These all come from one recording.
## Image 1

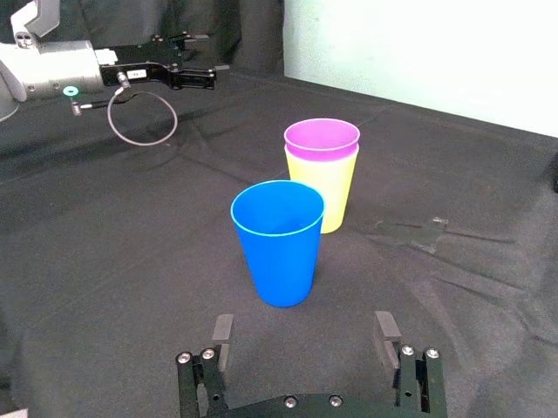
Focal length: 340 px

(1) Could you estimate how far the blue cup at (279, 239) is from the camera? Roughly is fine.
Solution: 21 cm
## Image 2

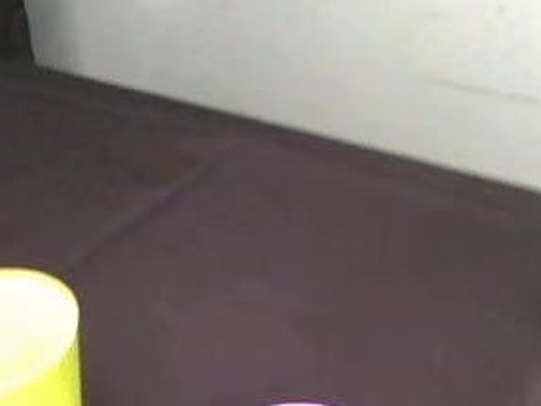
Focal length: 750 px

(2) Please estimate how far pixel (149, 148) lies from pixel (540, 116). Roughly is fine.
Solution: 40 cm
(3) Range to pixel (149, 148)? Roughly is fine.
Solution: 54 cm
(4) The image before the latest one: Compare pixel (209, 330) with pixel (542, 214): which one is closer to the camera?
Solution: pixel (209, 330)
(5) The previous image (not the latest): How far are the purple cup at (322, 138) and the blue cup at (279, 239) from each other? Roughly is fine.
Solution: 15 cm
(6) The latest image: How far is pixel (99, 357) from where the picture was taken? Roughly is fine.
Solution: 35 cm
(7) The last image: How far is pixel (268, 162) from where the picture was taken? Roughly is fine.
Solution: 53 cm
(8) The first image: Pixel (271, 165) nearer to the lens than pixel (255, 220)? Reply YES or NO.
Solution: NO
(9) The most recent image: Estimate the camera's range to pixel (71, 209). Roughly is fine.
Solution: 47 cm
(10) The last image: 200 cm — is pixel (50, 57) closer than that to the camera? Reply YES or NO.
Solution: YES
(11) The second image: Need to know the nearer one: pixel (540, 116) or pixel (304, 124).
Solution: pixel (540, 116)
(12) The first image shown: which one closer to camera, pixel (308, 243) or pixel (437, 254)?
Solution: pixel (308, 243)
